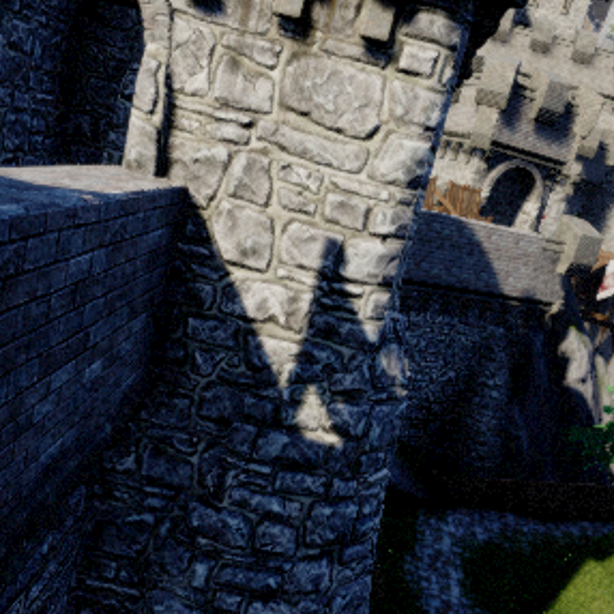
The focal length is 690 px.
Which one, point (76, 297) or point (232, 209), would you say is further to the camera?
point (232, 209)

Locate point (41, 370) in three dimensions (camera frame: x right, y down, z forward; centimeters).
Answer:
(-204, 50, 546)

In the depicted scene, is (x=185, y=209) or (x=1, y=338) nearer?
(x=1, y=338)

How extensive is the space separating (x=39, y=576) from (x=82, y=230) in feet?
15.4

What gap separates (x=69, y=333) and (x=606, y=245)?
50268 mm

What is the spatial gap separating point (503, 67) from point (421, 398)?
14288 millimetres

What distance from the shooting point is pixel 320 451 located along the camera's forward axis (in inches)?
346

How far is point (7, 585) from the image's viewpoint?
7196mm

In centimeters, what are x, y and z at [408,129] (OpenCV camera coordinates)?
(120, -205, 799)

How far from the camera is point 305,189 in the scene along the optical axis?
8.26 m

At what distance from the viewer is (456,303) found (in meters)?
27.1

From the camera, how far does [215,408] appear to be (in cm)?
898

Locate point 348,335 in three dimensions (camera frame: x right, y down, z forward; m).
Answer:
(0.54, 0.37, 8.58)

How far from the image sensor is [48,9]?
48.0 ft

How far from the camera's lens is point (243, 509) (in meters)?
8.97

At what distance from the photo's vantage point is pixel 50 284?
5.23m

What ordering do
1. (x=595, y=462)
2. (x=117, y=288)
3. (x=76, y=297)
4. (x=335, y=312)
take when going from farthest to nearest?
(x=595, y=462) → (x=335, y=312) → (x=117, y=288) → (x=76, y=297)

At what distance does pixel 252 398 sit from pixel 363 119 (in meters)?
3.73

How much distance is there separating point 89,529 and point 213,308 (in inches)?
143

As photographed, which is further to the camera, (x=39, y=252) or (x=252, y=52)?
(x=252, y=52)

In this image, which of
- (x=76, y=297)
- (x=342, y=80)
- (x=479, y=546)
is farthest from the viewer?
(x=479, y=546)

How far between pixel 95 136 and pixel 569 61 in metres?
40.5

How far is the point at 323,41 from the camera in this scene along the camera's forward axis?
25.9 feet
